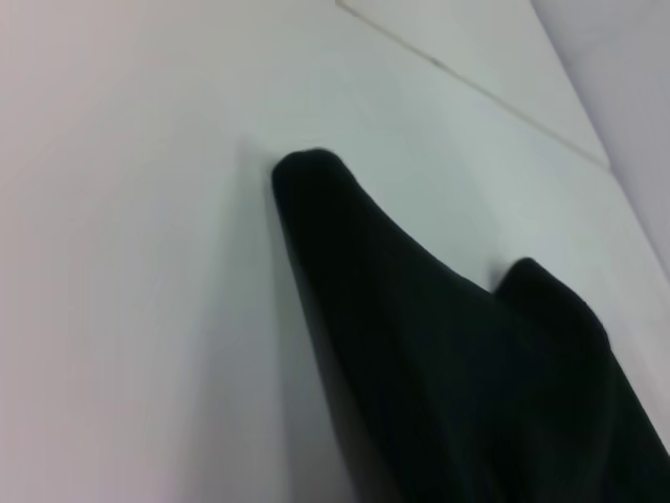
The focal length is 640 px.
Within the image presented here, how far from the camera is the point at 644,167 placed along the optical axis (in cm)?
87.8

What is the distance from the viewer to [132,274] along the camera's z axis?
199 millimetres

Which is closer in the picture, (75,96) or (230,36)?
(75,96)

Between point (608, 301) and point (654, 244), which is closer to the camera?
point (608, 301)

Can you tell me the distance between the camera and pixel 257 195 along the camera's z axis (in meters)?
0.265

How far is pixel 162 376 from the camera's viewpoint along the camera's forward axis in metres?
0.190

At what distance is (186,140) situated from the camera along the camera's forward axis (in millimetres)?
248

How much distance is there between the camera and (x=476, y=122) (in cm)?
53.2

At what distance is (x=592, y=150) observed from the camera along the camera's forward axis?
840mm

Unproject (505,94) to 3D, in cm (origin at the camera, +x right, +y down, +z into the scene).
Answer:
(17.5, -16.0, 63.6)

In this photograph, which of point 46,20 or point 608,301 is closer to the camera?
point 46,20

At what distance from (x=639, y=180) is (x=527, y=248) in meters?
0.493

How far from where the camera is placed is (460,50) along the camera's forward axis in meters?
0.588

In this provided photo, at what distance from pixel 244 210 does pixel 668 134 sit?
79.3cm

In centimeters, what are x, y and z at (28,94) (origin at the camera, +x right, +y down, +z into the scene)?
(-9.4, -5.1, 20.3)

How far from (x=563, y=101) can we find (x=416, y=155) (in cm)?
52.5

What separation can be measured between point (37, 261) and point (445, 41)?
1.542 ft
